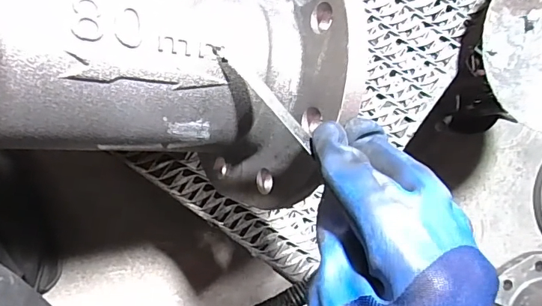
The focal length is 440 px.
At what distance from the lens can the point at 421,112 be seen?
0.44 m

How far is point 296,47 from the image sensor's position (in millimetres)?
268

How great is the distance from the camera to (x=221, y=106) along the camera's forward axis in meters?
0.25

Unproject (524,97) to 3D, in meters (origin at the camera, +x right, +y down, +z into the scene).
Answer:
(0.242, -0.053, 0.418)

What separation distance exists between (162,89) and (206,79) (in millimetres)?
25

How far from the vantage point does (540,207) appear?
0.71m

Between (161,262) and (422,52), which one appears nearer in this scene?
(422,52)

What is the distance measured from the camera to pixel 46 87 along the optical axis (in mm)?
196

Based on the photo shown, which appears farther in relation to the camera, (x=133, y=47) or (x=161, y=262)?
(x=161, y=262)

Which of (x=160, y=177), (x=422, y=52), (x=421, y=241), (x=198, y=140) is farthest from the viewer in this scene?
(x=422, y=52)

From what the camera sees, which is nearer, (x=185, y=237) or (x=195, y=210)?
(x=195, y=210)

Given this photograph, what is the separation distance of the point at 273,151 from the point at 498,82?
0.25 m

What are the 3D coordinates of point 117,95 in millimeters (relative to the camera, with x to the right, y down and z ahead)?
(-75, -28, 216)

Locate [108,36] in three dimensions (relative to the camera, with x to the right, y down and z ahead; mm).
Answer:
(-76, -54, 203)

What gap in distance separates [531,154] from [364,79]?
0.43 metres

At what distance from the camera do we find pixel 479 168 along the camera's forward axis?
27.48 inches

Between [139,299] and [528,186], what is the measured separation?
0.63 m

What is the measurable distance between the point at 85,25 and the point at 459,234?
0.19m

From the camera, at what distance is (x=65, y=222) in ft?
1.84

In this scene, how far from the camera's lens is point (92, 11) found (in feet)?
0.65

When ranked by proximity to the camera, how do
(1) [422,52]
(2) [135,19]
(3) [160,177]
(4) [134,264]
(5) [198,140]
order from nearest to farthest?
(2) [135,19] → (5) [198,140] → (3) [160,177] → (1) [422,52] → (4) [134,264]

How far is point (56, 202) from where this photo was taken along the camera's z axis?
0.55 metres

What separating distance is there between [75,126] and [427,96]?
0.34m
